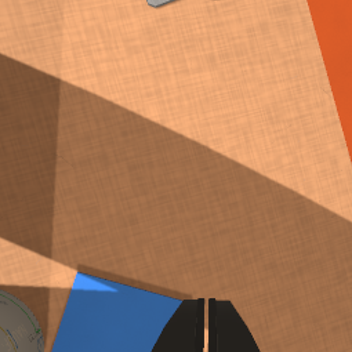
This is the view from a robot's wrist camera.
depth from camera for the tile seen at (x=105, y=340)
Answer: 0.189 metres.
Depth of the point at (x=48, y=340) from the viewer?
Answer: 0.190 metres.
the camera and the point at (x=137, y=104) more than 0.1 metres apart?
Answer: Yes.
What's the distance to the point at (x=258, y=322) from the camera position?
Answer: 0.197 metres.
The point at (x=220, y=280) closer than 0.09 metres to the lens?
Answer: No.
Quick one: depth of the point at (x=68, y=51)?
Answer: 0.206 metres.
